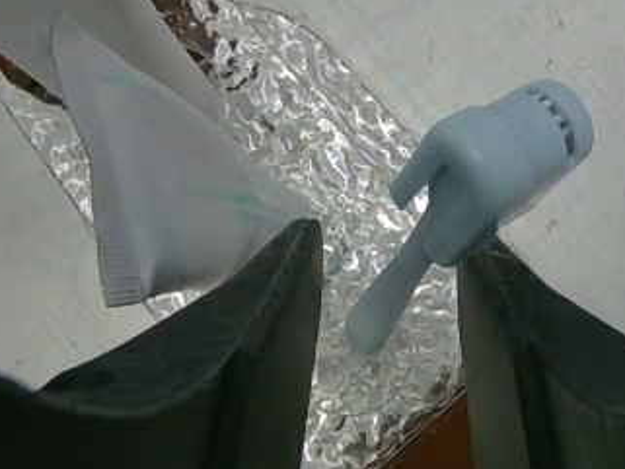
Which is at less depth: pixel [67, 314] or pixel [483, 429]?
Pixel [483, 429] is closer to the camera.
Need to know the nearer one: pixel [446, 170] or pixel [24, 366].
Pixel [446, 170] is closer.
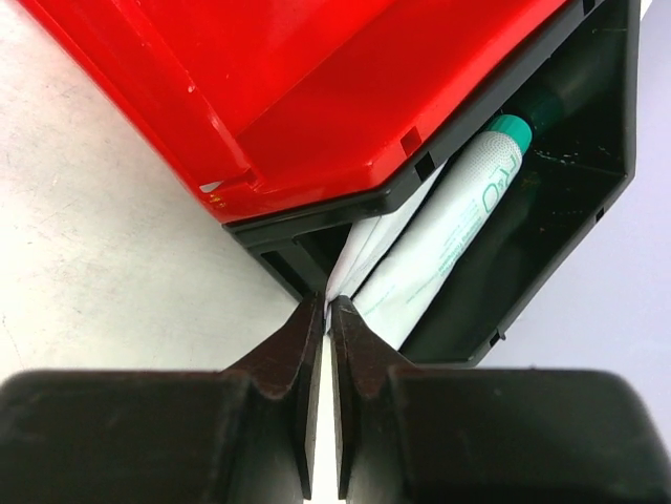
Which is at less depth: pixel [432, 395] or pixel [44, 34]?
Pixel [432, 395] is closer to the camera.
Need to know the nearer one: pixel [571, 281] or pixel [247, 77].
Pixel [247, 77] is closer.
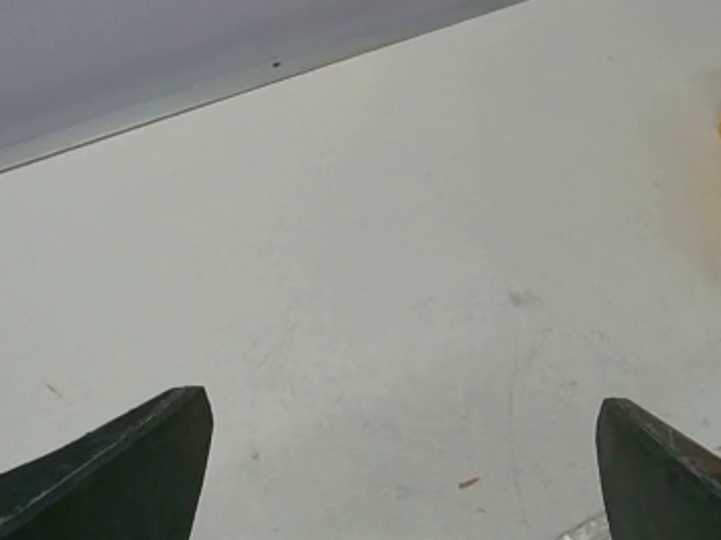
Which is at less depth: pixel [504, 37] or pixel [106, 413]?
Pixel [106, 413] is closer to the camera.
Need to know the nearer one: pixel [417, 35] or pixel [330, 409].
Pixel [330, 409] is closer.
